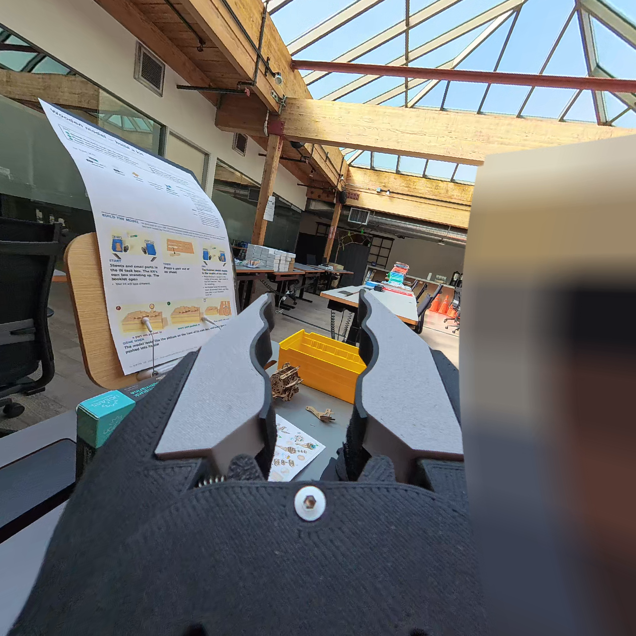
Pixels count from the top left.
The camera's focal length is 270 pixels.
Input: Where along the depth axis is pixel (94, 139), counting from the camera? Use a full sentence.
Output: The camera is separated from pixel (94, 139) by 437 mm.
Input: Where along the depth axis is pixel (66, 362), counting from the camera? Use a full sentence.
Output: The camera is separated from pixel (66, 362) by 1836 mm.
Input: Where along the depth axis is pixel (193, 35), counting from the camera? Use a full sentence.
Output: The camera is separated from pixel (193, 35) by 3530 mm.
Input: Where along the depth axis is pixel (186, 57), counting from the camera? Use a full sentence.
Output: The camera is separated from pixel (186, 57) by 3995 mm.
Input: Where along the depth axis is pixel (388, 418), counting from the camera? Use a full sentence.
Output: The camera is separated from pixel (388, 418) by 70 mm.
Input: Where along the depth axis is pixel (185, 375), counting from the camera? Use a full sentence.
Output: The camera is separated from pixel (185, 375) by 83 mm.
